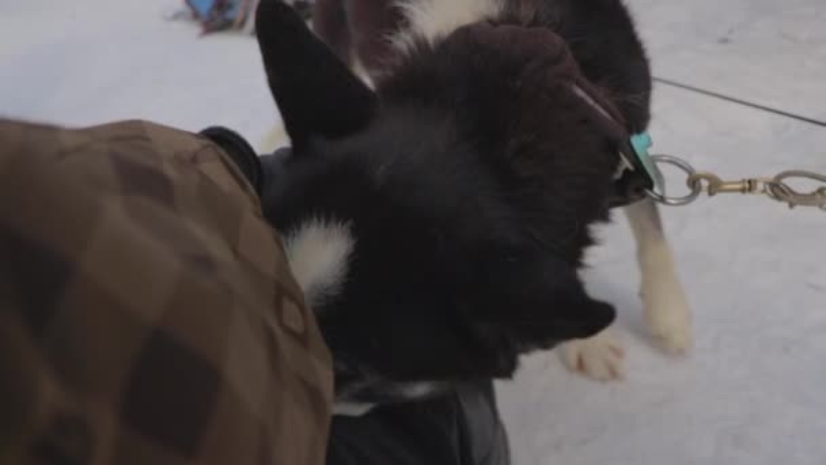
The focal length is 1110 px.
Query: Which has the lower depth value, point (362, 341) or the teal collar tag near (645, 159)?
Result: point (362, 341)
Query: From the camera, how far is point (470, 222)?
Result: ~0.678 m
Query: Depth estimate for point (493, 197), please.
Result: ~0.692 m
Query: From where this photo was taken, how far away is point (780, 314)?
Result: ~0.998 m
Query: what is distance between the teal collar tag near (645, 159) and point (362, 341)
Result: ~0.256 m
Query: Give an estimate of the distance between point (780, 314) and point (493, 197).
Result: ~0.425 m
